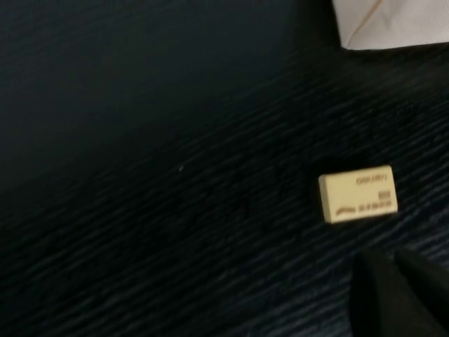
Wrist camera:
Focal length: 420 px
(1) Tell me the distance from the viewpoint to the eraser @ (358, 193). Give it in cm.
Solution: 20.3 cm
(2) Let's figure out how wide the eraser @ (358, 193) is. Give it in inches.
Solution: 0.9 in
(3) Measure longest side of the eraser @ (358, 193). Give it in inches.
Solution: 1.4 in
